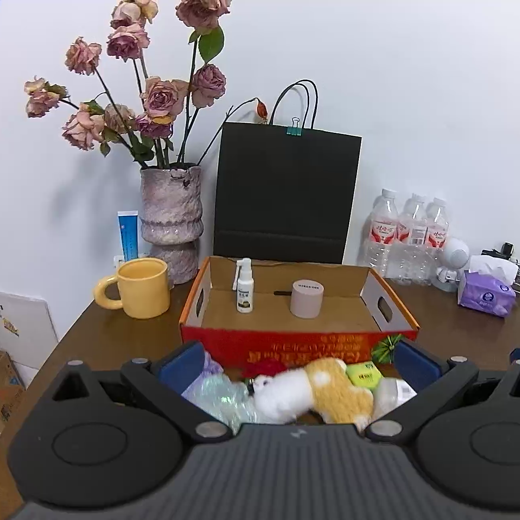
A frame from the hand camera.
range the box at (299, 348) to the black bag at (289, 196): 11.0 inches
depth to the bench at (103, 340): 15.3 inches
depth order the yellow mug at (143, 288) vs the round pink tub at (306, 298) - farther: the round pink tub
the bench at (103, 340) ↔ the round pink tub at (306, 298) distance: 13.7 inches
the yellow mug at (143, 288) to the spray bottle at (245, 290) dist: 6.8 inches
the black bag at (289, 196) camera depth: 20.9 inches
